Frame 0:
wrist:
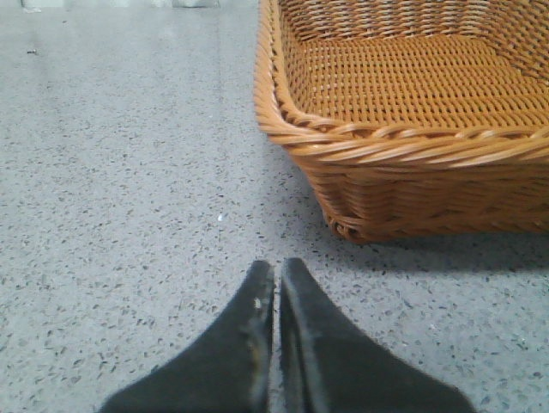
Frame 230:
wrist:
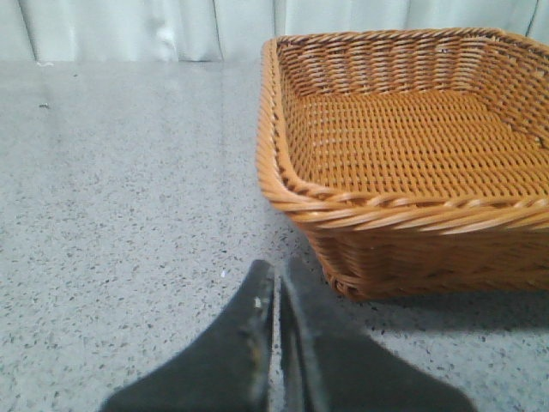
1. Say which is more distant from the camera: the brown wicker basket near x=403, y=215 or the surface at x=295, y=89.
the surface at x=295, y=89
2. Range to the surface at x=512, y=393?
16.2 cm
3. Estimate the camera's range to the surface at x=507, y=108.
37.0 cm
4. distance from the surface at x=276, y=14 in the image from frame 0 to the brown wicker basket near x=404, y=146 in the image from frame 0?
18.3 cm
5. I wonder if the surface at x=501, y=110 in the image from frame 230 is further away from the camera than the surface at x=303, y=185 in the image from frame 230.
yes
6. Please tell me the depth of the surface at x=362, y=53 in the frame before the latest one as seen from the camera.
37.9 cm
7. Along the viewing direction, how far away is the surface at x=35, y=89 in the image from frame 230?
51.2 cm
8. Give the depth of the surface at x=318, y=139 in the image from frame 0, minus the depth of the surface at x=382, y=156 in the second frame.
-17.7 cm
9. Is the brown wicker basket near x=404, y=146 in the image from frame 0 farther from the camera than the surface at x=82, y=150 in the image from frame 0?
no
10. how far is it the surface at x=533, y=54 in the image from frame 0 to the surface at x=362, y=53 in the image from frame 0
13.2 cm
